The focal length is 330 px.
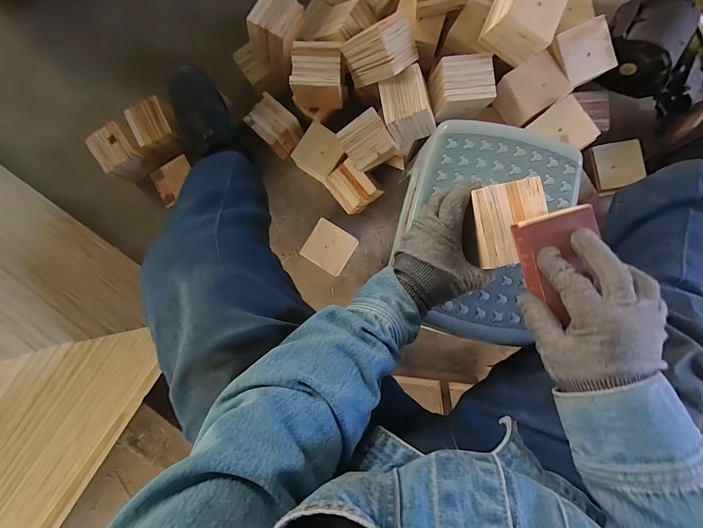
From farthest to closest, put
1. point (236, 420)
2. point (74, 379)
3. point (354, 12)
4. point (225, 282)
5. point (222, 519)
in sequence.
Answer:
point (354, 12)
point (74, 379)
point (225, 282)
point (236, 420)
point (222, 519)

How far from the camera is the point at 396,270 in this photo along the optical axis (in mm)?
396

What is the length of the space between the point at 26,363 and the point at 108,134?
0.679 metres

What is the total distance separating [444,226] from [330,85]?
40.9cm

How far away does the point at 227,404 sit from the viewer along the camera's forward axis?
292 millimetres

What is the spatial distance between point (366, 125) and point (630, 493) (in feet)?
1.964

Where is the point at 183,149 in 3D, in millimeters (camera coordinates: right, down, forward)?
(-412, -280, 807)

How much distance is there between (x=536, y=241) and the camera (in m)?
0.340

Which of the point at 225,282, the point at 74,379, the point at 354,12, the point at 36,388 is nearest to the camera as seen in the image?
the point at 225,282

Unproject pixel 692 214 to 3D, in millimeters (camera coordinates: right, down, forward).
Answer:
(583, -84, 563)

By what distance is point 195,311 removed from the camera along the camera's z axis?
321mm

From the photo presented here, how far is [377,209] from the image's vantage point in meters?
0.806

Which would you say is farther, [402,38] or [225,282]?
[402,38]

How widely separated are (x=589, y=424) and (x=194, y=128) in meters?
0.823

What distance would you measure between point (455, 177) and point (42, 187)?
3.455 feet

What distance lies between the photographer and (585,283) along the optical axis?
11.70 inches

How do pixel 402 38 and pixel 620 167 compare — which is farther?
pixel 620 167

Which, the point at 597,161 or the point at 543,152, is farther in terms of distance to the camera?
the point at 597,161

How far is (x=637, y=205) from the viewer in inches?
24.32

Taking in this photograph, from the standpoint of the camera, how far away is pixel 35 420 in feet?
1.496

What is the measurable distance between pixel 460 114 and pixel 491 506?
0.636 meters

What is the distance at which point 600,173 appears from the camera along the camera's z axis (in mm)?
695

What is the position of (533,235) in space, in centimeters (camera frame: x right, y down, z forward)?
(18.9, -3.0, 34.2)
